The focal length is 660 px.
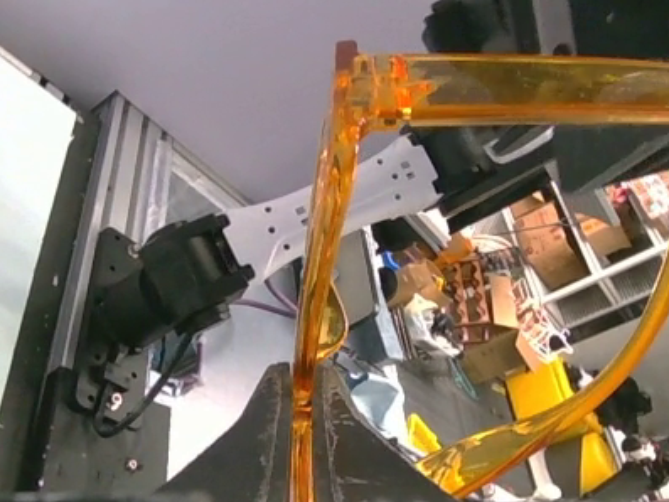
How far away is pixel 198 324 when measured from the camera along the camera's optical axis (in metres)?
0.536

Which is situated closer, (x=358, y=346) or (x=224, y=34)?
(x=224, y=34)

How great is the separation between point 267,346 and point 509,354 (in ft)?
10.300

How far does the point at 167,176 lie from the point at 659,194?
3.855 meters

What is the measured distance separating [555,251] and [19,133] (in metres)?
4.068

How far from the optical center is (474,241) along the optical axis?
414.6 cm

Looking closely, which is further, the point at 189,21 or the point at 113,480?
the point at 189,21

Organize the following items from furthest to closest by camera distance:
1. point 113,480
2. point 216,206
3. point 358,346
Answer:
point 358,346
point 216,206
point 113,480

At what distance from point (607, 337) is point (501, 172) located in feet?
13.012

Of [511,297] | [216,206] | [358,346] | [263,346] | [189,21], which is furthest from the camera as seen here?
[511,297]

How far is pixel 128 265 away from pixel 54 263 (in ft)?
0.249

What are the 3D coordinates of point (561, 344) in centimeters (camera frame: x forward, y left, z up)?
(400.1, -137.2, -56.7)

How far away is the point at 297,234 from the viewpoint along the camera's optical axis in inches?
20.47

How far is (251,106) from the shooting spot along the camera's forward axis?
816 millimetres

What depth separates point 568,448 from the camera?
387.5 cm

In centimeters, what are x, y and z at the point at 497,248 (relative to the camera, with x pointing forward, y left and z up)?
(423.6, -103.6, 1.3)

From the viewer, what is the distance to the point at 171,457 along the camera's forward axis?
580mm

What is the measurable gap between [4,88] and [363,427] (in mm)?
645

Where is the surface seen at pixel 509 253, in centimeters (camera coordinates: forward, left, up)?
(429.0, -112.6, -1.9)

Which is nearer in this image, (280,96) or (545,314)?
(280,96)

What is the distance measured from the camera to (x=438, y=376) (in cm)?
346.9

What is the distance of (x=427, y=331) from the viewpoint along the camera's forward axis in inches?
130.64

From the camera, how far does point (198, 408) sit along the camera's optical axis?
0.641 meters
